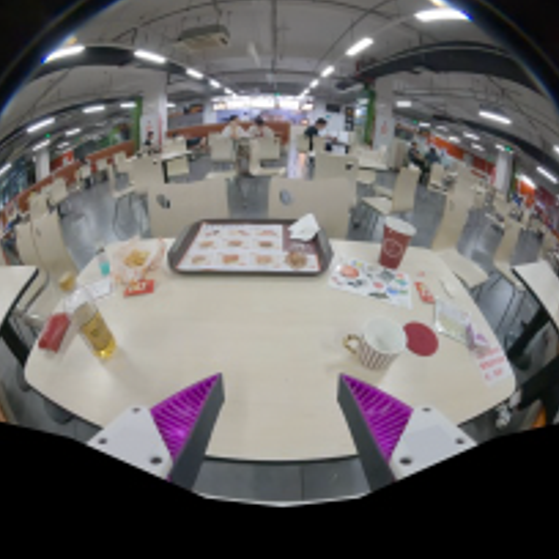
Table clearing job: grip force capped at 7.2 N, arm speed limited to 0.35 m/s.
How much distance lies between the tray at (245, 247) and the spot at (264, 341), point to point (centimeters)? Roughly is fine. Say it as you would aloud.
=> thirty-three centimetres
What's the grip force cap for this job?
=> 7.2 N
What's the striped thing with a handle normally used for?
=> Drinking hot drinks
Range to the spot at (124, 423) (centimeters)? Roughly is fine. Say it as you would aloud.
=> seven centimetres
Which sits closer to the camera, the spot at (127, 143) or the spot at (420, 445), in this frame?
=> the spot at (420, 445)
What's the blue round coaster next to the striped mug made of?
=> The round coaster by the striped mug is red, not blue, and its material isn't clear from here.
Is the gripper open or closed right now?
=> Open
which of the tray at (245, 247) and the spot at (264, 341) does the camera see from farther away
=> the tray
